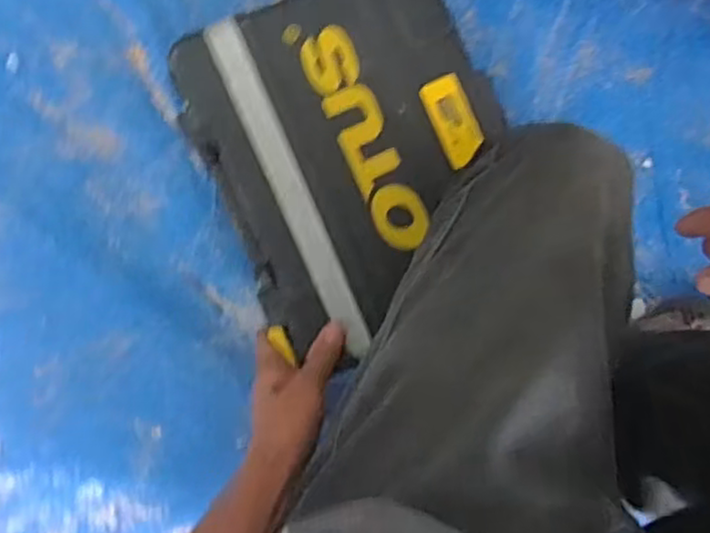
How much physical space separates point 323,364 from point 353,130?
20.0cm

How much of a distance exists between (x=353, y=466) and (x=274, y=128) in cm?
28.4

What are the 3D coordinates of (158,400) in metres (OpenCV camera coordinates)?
(-0.184, 0.120, 0.719)

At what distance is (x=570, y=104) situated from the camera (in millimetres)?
692

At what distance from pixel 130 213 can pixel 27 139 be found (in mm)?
118

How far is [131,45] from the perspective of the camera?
2.197 ft

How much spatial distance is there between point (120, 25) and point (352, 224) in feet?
1.010

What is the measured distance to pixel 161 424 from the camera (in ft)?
2.362

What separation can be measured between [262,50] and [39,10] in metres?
0.243

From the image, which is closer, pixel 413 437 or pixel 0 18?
pixel 413 437

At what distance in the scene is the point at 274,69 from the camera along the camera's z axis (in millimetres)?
584

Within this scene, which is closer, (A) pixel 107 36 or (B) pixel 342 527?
(B) pixel 342 527

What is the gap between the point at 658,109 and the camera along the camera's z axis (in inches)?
27.53

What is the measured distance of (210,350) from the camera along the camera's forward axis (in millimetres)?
715

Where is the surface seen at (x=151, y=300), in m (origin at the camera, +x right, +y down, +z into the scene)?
(-0.192, 0.026, 0.706)

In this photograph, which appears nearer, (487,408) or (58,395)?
(487,408)

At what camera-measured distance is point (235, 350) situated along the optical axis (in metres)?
0.718

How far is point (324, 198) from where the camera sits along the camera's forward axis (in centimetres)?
60.3

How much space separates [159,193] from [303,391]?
0.248m

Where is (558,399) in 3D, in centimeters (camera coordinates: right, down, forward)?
(12.6, 7.8, 43.2)

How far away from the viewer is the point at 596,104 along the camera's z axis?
0.693 m
